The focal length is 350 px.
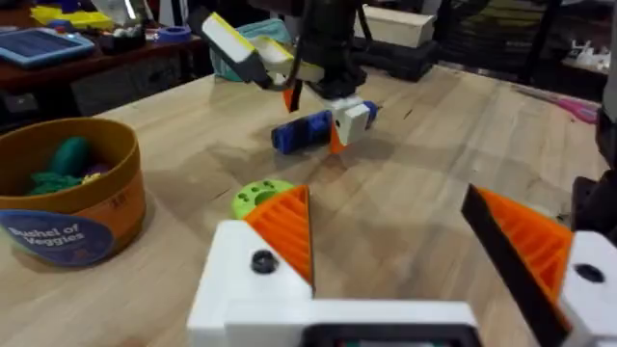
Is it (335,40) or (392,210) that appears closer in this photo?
(335,40)

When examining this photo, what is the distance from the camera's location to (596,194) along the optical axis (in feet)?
1.293

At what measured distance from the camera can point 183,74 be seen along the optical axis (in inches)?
90.71

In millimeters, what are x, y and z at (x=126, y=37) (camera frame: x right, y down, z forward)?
(-554, -434, 1088)

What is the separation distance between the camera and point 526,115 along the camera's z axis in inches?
27.07

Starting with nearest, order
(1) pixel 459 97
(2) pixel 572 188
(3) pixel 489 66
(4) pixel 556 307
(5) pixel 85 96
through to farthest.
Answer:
(4) pixel 556 307
(2) pixel 572 188
(1) pixel 459 97
(3) pixel 489 66
(5) pixel 85 96

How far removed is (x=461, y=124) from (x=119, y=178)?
0.564m

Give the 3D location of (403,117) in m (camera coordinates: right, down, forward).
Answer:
(0.182, -0.112, 0.653)

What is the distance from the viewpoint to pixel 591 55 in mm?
1342

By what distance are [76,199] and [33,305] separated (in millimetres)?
104

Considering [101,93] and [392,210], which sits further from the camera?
[101,93]

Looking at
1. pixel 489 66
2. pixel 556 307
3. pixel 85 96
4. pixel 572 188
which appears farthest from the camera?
pixel 85 96

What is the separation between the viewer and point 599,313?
9.6 cm

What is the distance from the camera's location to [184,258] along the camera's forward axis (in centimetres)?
35.4

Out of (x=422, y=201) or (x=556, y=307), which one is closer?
(x=556, y=307)

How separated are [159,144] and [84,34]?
3.173ft

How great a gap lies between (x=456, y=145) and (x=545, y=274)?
1.623 feet

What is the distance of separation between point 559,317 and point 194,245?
328 millimetres

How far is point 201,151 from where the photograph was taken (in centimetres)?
51.5

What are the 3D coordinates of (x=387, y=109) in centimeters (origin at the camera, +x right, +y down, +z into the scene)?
(15.7, -13.0, 67.6)

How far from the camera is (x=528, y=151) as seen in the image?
571mm

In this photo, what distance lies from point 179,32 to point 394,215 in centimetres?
122.8

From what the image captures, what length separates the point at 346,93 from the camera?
0.415m
